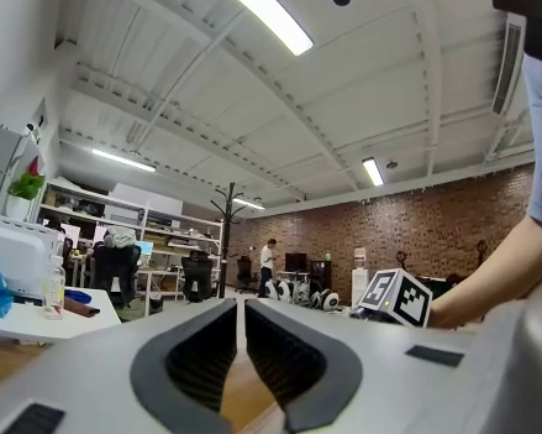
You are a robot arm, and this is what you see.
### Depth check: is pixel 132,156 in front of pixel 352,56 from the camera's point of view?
No

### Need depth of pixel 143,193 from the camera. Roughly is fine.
3.6m

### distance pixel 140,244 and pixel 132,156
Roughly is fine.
1.9m

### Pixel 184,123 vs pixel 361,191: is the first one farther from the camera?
No

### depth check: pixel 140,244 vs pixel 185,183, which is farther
Pixel 185,183

